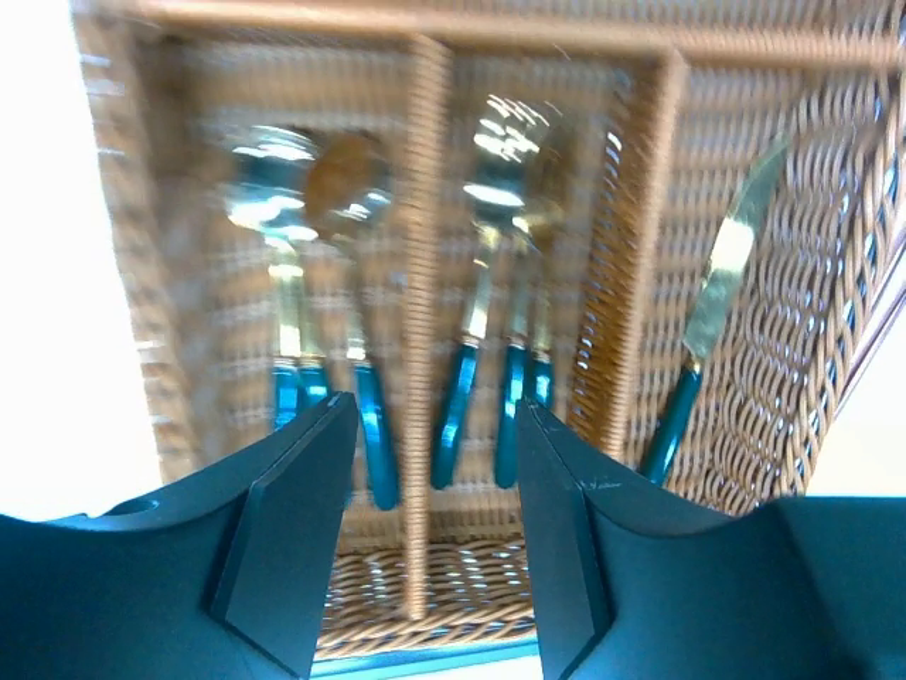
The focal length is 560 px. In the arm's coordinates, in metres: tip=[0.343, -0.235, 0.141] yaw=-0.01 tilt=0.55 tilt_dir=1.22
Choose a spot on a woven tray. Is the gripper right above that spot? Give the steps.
Woven tray: pixel (671, 91)
Spot straight below the gripper: (404, 332)
Error right in the image ≈ 0.093 m
Error up in the image ≈ 0.083 m
Image right, in the arm's axes = (cos(yaw), sin(yaw)) = (cos(-0.01), sin(-0.01)) = (1.000, -0.010)
Image up, in the arm's axes = (-sin(yaw), cos(yaw)) = (0.010, 1.000)
Move = error right × image right + error up × image up = 0.093 × (1.000, -0.010) + 0.083 × (0.010, 1.000) = (0.094, 0.082) m
Target = tip + move = (0.343, -0.235) + (0.094, 0.082) = (0.437, -0.153) m
Length of the move = √(0.094² + 0.082²) = 0.125 m
Lined up (within 0.02 m)? 0.125 ≥ 0.02, so no
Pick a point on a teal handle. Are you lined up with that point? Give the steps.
Teal handle: pixel (448, 435)
Spot straight below the gripper: (404, 332)
Error right in the image ≈ 0.025 m
Error up in the image ≈ -0.072 m
Image right, in the arm's axes = (cos(yaw), sin(yaw)) = (cos(-0.01), sin(-0.01)) = (1.000, -0.010)
Image up, in the arm's axes = (-sin(yaw), cos(yaw)) = (0.010, 1.000)
Move = error right × image right + error up × image up = 0.025 × (1.000, -0.010) + (-0.072) × (0.010, 1.000) = (0.024, -0.072) m
Target = tip + move = (0.343, -0.235) + (0.024, -0.072) = (0.367, -0.307) m
Length of the move = √(0.024² + (-0.072)²) = 0.076 m
Lined up (within 0.02 m)? 0.076 ≥ 0.02, so no
